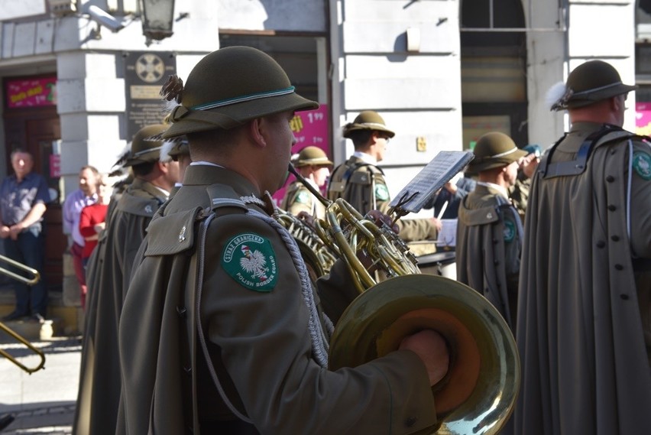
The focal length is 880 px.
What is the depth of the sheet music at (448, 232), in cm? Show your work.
Edge pixels: (448, 219), (446, 246)
Real size ≈ 21.4 cm
Size in pixels = √((448 − 446)² + (246 − 219)²) = 27 px
Depth = focal length × real size ÷ size in pixels = 880 × 21.4 ÷ 27 = 697.5 cm
